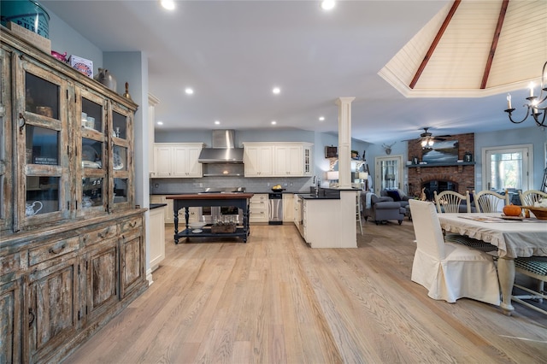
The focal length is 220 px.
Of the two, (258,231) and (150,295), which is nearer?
(150,295)

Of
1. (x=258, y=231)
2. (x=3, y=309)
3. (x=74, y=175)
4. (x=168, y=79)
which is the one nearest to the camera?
(x=3, y=309)

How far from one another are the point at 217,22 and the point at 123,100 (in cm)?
121

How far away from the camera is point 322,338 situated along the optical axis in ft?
5.35

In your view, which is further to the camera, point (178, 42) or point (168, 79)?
point (168, 79)

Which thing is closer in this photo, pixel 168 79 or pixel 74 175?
pixel 74 175

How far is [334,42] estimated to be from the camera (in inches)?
96.4

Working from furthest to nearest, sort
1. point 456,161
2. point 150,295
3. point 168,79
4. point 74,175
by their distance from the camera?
point 456,161
point 168,79
point 150,295
point 74,175

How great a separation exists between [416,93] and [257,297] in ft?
14.3

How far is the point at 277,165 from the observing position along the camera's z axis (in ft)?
21.0

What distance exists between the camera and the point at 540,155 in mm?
6164

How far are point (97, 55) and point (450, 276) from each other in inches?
174

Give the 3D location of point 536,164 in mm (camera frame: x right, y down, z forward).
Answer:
(7472, -498, 6223)

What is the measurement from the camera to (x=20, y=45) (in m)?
1.23

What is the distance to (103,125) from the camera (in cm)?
193

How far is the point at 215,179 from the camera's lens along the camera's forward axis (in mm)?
6594

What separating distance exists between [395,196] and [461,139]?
10.4 feet

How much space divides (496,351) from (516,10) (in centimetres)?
462

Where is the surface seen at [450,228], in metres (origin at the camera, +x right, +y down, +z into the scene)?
(1.98, 0.52, 2.45)

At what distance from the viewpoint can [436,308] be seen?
79.4 inches

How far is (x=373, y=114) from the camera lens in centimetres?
506

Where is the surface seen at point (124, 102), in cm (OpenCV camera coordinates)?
(-151, -81, 221)

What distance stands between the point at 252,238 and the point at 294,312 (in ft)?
8.73
